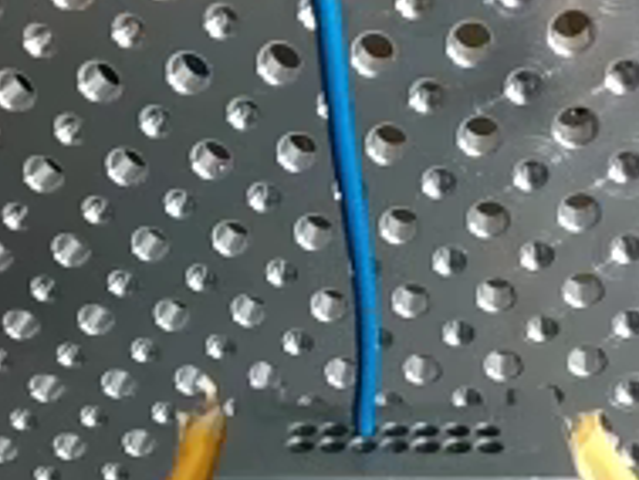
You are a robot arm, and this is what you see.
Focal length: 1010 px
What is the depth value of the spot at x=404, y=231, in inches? approximately 9in
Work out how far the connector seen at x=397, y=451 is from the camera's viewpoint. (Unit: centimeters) approximately 12cm
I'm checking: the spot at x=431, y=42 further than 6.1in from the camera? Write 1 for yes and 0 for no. 1
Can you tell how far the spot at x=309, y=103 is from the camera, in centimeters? approximately 22cm
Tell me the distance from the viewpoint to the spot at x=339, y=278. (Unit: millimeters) approximately 240mm
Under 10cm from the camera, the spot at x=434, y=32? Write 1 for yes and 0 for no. 0
